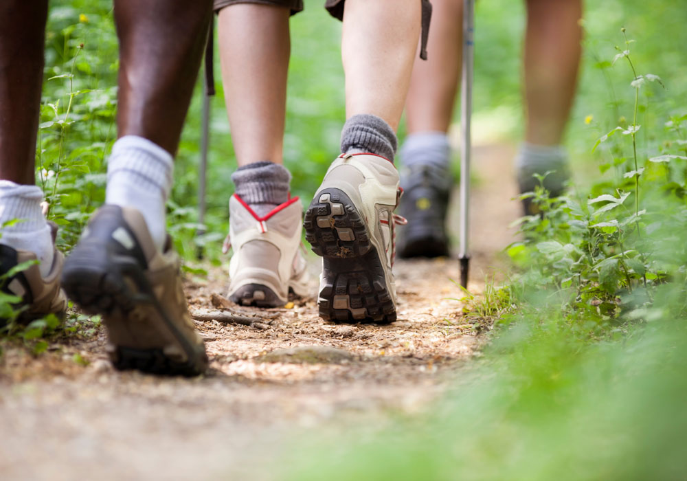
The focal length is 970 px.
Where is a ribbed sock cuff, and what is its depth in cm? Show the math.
Location: (142, 163)
Opposite edges: (112, 148), (172, 179)
Span in pixels = √((172 − 112)² + (179 − 148)²) = 68 px
Physical span ≈ 8.7 cm
Distance from the camera = focal length × physical span ÷ span in pixels = 970 × 8.7 ÷ 68 = 124.1 cm
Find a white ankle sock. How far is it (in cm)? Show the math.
Location: (141, 181)
Opposite edges: (126, 135), (161, 249)
Span in pixels = √((161 − 126)² + (249 − 135)²) = 119 px
Physical span ≈ 15.2 cm
Distance from the camera = focal length × physical span ÷ span in pixels = 970 × 15.2 ÷ 119 = 123.9 cm
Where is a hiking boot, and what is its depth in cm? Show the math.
Location: (134, 294)
Opposite edges: (92, 217), (180, 374)
Span in pixels = √((180 − 92)² + (374 − 217)²) = 180 px
Physical span ≈ 22.1 cm
Distance from the camera = focal length × physical span ÷ span in pixels = 970 × 22.1 ÷ 180 = 119.1 cm
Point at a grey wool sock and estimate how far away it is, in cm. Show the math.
Location: (368, 137)
Opposite edges: (343, 130), (397, 143)
Span in pixels = √((397 − 343)² + (143 − 130)²) = 56 px
Physical span ≈ 9.2 cm
Distance from the camera = focal length × physical span ÷ span in pixels = 970 × 9.2 ÷ 56 = 159.4 cm
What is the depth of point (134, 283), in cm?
117.8
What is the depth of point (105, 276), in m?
1.15
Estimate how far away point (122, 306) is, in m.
1.18
